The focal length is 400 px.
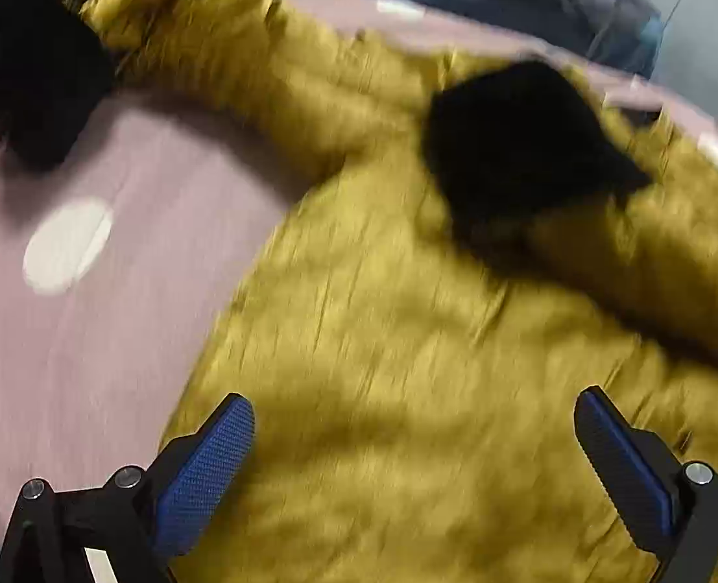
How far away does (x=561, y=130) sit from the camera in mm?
181

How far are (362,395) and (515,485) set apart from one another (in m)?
0.082

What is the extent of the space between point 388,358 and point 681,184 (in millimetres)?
333

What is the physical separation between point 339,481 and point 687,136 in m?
0.479

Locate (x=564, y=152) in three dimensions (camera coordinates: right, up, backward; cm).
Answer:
(10.5, 7.3, -17.9)

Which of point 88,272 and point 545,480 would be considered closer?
point 545,480

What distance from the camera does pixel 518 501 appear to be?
15.3cm

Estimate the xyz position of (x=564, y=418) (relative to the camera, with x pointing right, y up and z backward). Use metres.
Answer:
(0.100, -0.065, -0.173)

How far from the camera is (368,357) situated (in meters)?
0.167

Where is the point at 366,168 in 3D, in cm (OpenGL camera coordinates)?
(0.3, 6.4, -20.2)

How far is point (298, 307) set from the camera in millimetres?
168

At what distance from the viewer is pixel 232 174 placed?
25.1cm

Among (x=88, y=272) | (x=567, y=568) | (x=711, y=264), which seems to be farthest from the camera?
(x=88, y=272)

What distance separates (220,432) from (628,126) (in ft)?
1.414

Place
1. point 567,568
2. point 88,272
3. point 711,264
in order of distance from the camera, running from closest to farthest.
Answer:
point 567,568 < point 711,264 < point 88,272

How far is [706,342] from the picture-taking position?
18.6 cm

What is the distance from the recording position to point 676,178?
0.280 m

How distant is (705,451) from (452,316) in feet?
0.614

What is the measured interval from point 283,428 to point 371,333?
0.181ft

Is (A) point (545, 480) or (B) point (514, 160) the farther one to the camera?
(B) point (514, 160)

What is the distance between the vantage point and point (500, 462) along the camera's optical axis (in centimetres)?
16.1

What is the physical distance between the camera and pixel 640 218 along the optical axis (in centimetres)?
17.8

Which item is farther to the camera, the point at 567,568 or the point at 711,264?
the point at 711,264
